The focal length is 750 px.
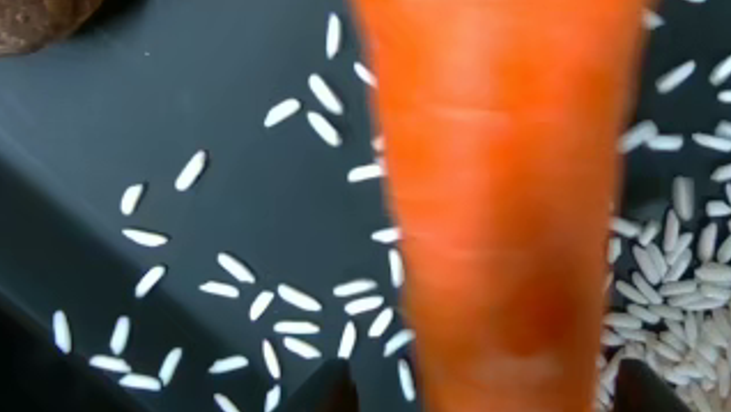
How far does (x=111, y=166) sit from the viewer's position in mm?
119

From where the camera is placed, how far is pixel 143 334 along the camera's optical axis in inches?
5.00

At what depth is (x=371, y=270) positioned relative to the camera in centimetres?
11.9

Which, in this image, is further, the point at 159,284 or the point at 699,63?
the point at 159,284

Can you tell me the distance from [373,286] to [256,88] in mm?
35

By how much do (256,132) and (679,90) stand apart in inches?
2.48

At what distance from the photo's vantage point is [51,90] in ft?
0.381

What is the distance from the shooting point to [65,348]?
0.424ft

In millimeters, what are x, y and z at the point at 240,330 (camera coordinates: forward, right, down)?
(125, -19, 19)

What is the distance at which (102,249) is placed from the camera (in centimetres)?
12.3

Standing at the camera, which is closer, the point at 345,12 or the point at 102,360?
the point at 345,12

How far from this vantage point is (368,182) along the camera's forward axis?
0.375 ft

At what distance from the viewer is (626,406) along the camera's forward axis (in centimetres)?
8.4

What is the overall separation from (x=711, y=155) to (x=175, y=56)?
3.17 inches

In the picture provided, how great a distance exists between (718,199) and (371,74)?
0.184ft

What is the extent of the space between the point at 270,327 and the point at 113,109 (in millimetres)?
41

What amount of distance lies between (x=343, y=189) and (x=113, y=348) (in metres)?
0.046

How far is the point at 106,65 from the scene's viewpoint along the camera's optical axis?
114 mm

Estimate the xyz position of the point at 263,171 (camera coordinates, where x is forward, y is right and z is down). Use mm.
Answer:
(116, -15, -5)

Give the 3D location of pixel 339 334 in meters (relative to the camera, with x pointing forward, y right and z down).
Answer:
(0.123, -0.004, 0.020)
